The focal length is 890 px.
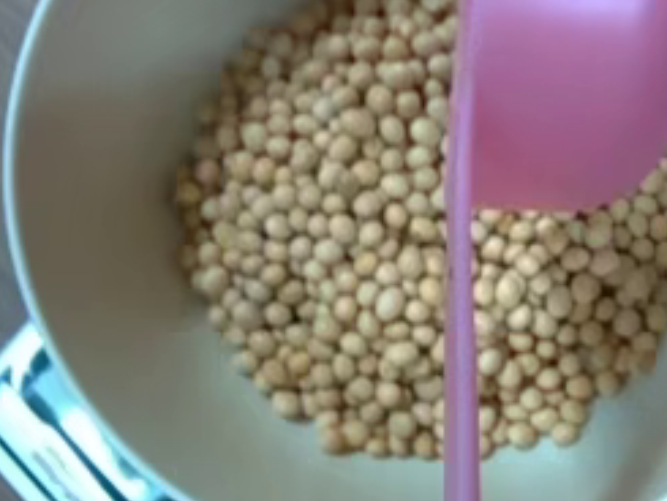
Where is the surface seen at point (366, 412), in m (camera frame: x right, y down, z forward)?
(0.008, 0.038, 0.209)

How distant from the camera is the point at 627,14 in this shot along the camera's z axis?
11.0 cm

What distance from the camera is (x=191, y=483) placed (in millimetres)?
168

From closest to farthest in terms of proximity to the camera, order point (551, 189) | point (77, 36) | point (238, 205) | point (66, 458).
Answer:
point (551, 189)
point (77, 36)
point (238, 205)
point (66, 458)

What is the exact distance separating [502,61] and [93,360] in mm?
104

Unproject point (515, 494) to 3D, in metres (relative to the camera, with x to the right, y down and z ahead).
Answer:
(0.039, 0.052, 0.184)

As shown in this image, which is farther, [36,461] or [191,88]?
[36,461]

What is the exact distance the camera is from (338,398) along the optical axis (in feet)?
0.697

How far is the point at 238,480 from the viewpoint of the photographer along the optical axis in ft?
0.585

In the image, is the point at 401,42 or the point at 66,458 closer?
the point at 401,42

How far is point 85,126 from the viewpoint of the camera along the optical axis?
0.663ft

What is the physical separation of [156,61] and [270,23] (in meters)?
0.034

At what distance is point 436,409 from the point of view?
8.06 inches

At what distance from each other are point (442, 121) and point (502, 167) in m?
0.086

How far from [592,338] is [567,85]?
0.333ft

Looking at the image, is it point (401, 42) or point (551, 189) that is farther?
point (401, 42)

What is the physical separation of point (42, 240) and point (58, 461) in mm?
100

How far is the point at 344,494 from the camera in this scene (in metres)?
0.186

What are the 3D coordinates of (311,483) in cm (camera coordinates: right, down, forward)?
(-0.4, 5.0, 18.9)

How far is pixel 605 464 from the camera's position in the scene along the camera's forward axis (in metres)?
0.180

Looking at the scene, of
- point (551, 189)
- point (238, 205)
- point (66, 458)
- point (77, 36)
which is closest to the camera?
point (551, 189)

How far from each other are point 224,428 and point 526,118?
10.6 centimetres

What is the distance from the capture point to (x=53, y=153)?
194 millimetres
